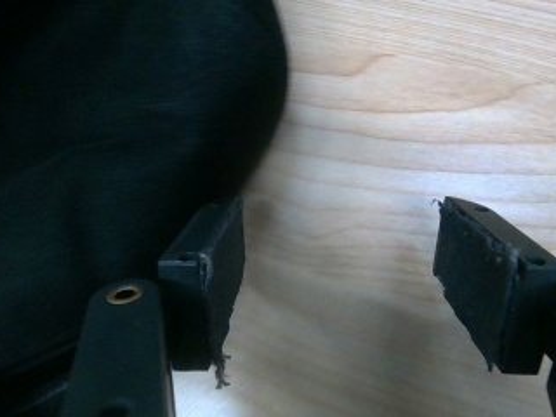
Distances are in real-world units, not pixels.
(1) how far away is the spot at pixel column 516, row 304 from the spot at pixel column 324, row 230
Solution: about 6.9 cm
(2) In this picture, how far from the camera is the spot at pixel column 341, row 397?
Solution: about 11.6 cm
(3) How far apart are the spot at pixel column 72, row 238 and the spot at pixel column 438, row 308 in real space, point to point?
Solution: about 11.3 cm
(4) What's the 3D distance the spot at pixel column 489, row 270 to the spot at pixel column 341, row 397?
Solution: about 6.7 cm
